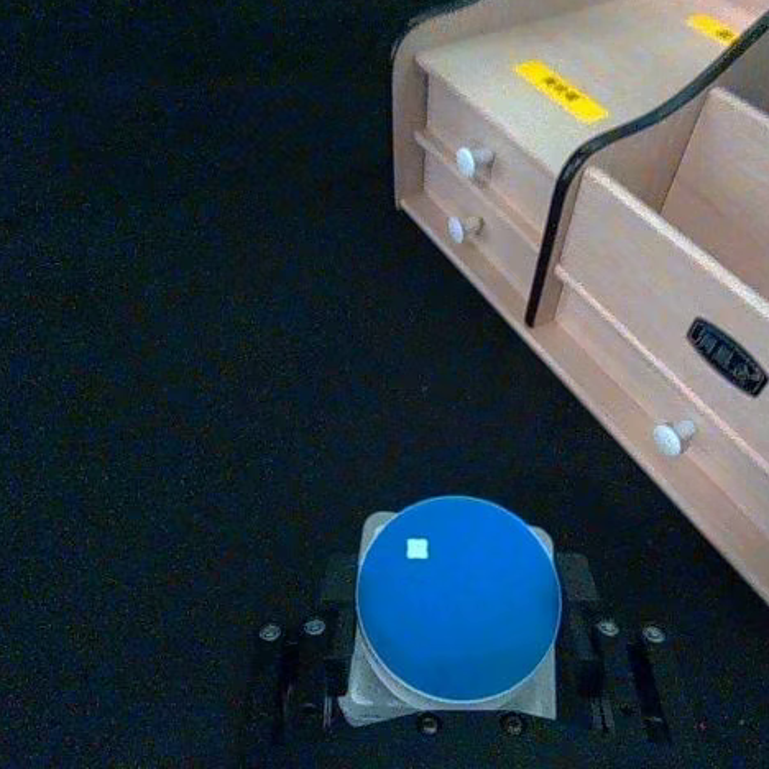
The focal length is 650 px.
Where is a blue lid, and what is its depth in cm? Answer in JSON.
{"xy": [457, 580], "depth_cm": 15.2}
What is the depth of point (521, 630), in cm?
14.7
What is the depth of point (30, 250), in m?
0.32
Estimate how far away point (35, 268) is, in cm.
31.0
